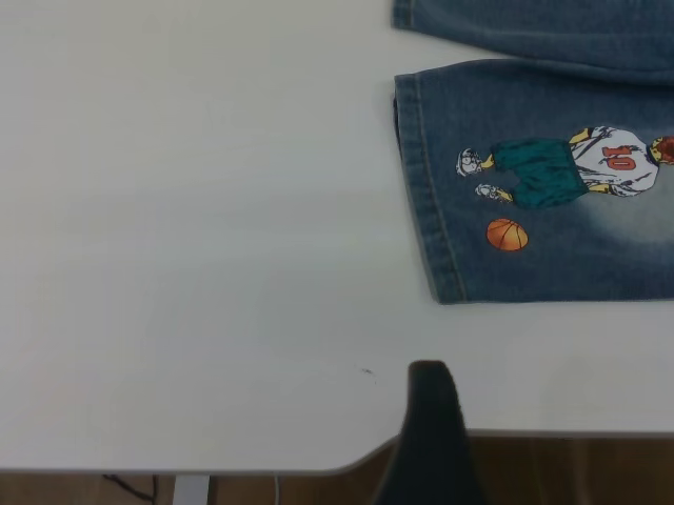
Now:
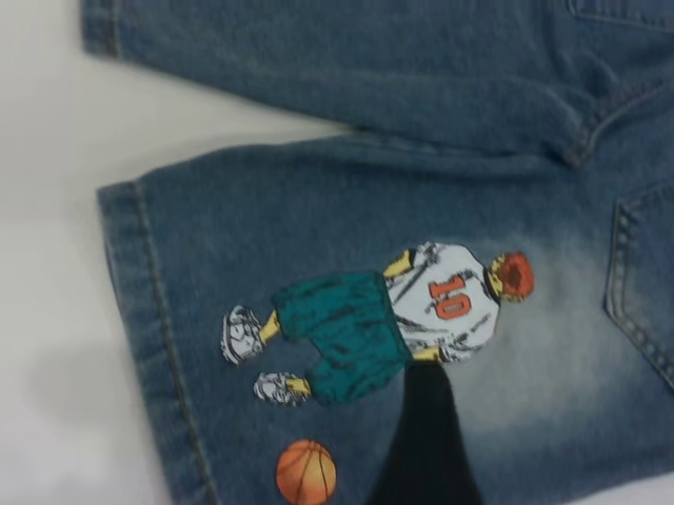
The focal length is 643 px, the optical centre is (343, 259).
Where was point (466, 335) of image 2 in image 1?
[631, 182]
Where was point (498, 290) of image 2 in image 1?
[658, 158]
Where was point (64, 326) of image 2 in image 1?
[364, 150]
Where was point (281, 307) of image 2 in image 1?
[496, 152]
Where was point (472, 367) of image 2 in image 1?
[635, 202]
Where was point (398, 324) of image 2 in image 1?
[579, 171]
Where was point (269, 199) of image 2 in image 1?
[492, 95]
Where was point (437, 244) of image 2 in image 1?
[610, 127]
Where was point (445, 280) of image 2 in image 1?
[615, 147]
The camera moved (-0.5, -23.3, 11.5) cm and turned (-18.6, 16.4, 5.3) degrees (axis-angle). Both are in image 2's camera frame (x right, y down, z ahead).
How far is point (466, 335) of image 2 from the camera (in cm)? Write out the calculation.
In image 1: (631, 182)
Lens distortion: small
Without the rotation = (631, 182) rotated by (18.6, -16.4, -5.3) degrees = (428, -51)
Disparity in y = -51 - 335 = -386 px
Pixels from centre = -51 - 259 = -310 px
Depth = (focal length * move down - pixels from centre * move ahead) / disparity = (643 * (-23.3) - (-310) * 11.5) / (-386) = (-14981.9 - (-3565)) / (-386) = -11416.9 / (-386) = 29.6 cm
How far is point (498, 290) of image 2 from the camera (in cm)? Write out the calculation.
In image 1: (658, 158)
Lens distortion: small
Without the rotation = (658, 158) rotated by (18.6, -16.4, -5.3) degrees = (454, -78)
Disparity in y = -78 - 290 = -368 px
Pixels from centre = -78 - 259 = -337 px
Depth = (focal length * move down - pixels from centre * move ahead) / disparity = (643 * (-23.3) - (-337) * 11.5) / (-368) = (-14981.9 - (-3875.5)) / (-368) = -11106.4 / (-368) = 30.2 cm
